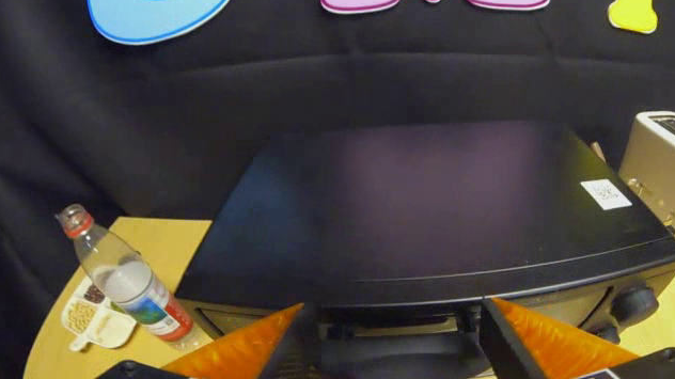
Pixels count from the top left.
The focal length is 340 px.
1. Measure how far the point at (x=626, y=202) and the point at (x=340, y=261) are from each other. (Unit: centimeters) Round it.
21 cm
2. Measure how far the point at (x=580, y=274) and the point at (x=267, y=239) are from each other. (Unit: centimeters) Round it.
19 cm
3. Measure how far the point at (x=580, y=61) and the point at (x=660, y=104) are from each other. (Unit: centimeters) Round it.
28 cm
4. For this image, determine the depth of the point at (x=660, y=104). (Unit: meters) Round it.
0.46 m
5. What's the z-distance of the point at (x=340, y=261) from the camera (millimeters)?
197 mm
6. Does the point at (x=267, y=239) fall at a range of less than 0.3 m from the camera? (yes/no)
yes
